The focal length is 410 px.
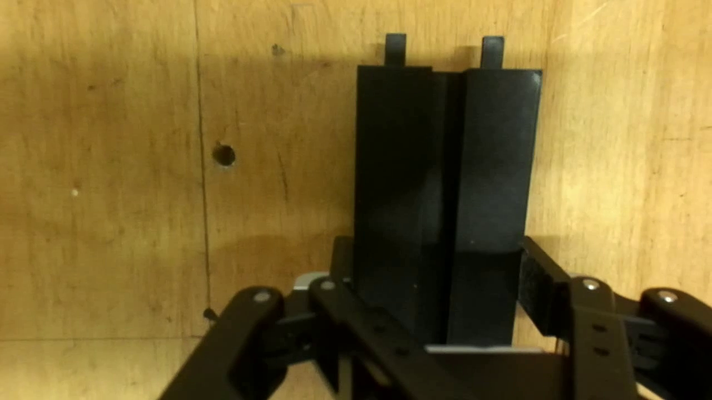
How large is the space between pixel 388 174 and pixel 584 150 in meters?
0.093

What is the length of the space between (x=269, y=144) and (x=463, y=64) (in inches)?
3.45

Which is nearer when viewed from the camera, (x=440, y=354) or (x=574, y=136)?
(x=440, y=354)

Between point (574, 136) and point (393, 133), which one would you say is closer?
point (393, 133)

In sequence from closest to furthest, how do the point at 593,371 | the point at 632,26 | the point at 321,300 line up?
the point at 593,371 → the point at 321,300 → the point at 632,26

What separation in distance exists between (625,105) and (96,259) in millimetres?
235

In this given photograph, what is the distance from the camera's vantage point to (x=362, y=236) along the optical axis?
0.145 metres

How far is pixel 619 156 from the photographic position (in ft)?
0.574

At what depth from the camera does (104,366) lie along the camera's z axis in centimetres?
18.2

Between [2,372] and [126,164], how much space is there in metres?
0.110

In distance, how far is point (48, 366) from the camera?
182 millimetres

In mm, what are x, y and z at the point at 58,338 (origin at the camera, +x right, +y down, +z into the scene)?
(-132, 60, 180)

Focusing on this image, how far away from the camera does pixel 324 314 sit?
0.361 feet

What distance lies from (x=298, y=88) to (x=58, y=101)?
9.9 centimetres

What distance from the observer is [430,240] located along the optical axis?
0.513ft

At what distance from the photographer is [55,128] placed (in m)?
0.170

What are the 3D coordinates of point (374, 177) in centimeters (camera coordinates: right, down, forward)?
(0.6, -0.9, 14.1)

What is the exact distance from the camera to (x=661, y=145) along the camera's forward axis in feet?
0.573

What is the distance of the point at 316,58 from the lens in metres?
0.168

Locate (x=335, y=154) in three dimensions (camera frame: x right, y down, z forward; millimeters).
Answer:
(-9, -20, 173)

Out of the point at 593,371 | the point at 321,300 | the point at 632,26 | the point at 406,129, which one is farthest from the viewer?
the point at 632,26

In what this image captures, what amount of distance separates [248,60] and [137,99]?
4.9 cm
